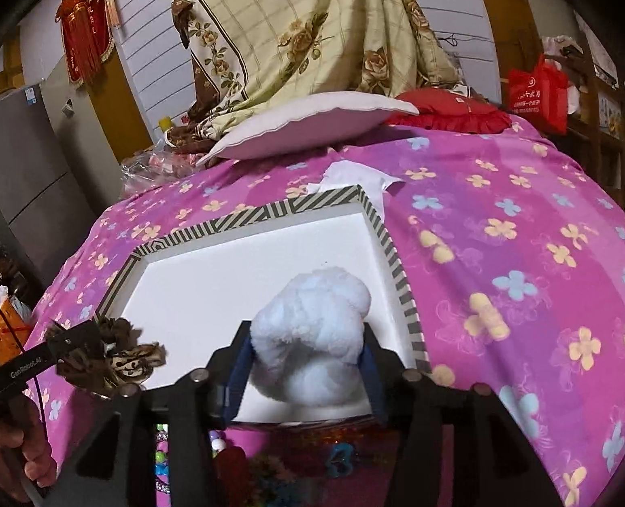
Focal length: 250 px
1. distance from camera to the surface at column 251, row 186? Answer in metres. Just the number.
0.432
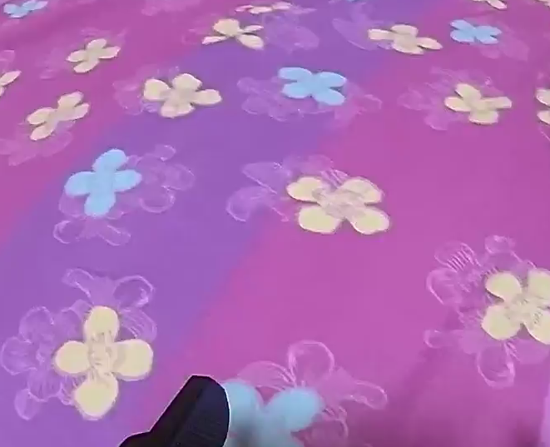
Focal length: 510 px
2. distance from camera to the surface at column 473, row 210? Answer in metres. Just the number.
0.196
